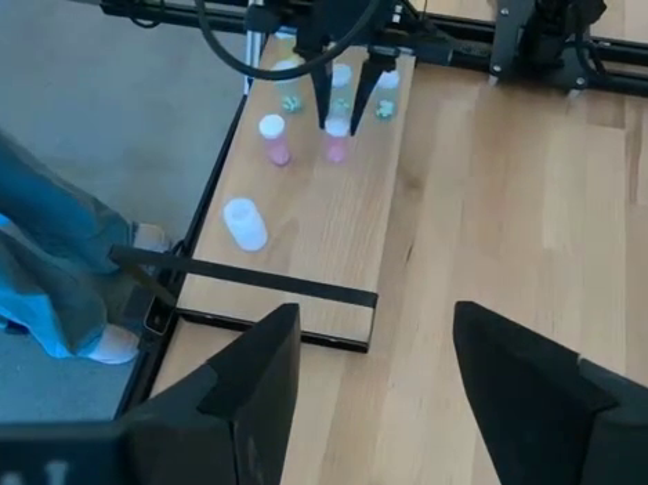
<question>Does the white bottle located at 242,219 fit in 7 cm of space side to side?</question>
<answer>Yes</answer>
